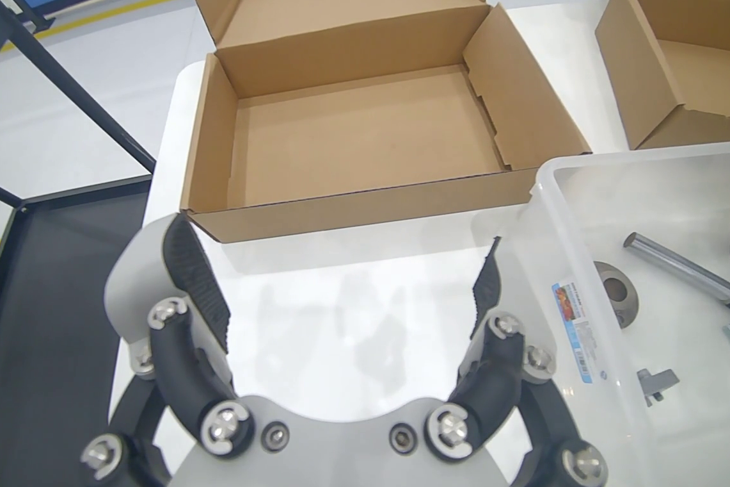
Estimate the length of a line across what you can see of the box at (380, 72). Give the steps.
Real span ~ 31.7 cm
Edge pixels: (199, 97), (530, 52)
Apparent span = sqrt((530 - 199)**2 + (97 - 52)**2) = 334 px
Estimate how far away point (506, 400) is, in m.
0.068
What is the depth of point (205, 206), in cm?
27.0
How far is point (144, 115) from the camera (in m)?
1.113
